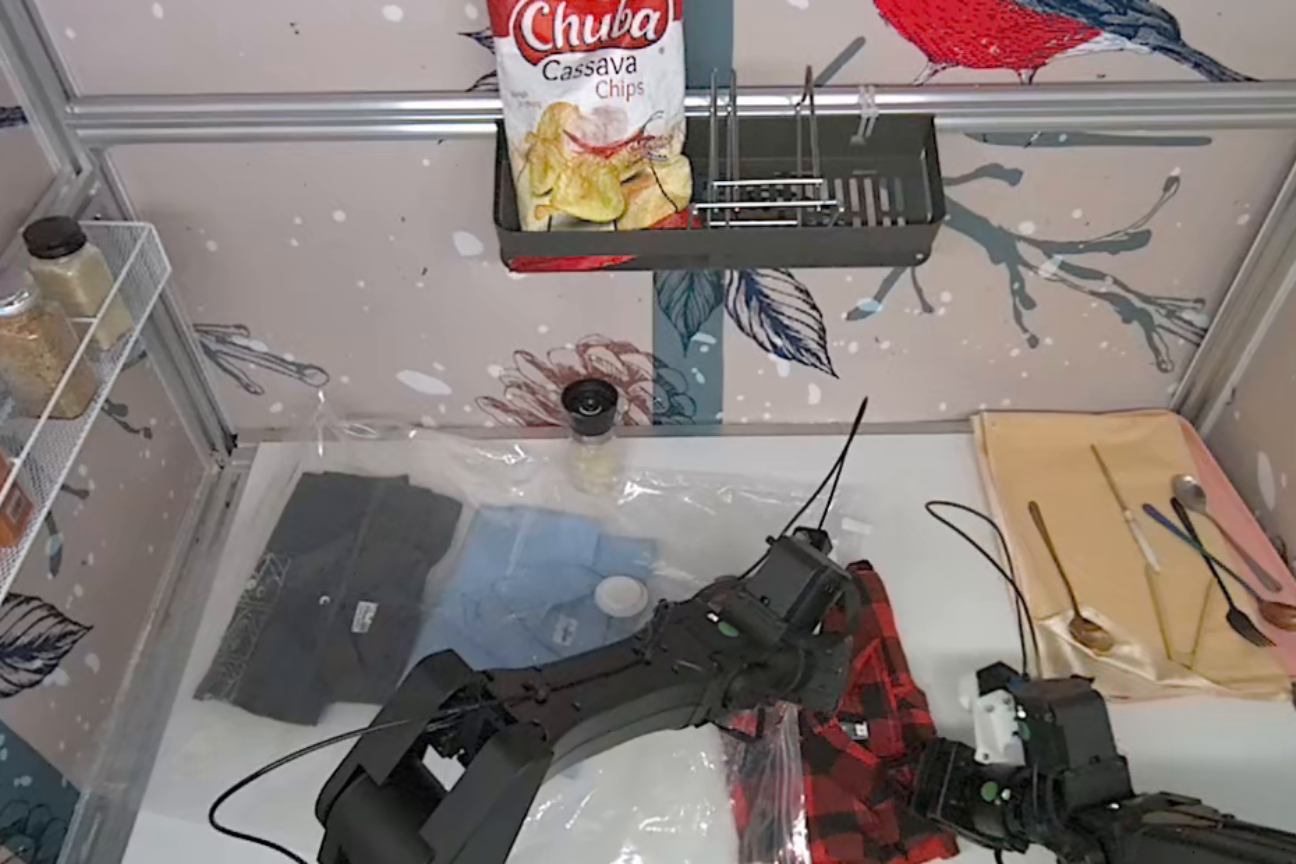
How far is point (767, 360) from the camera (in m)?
1.234
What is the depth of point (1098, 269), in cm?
115.2
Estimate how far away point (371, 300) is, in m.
1.168
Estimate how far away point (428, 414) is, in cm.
126.2
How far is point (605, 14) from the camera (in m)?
0.826
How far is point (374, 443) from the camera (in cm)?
113.4
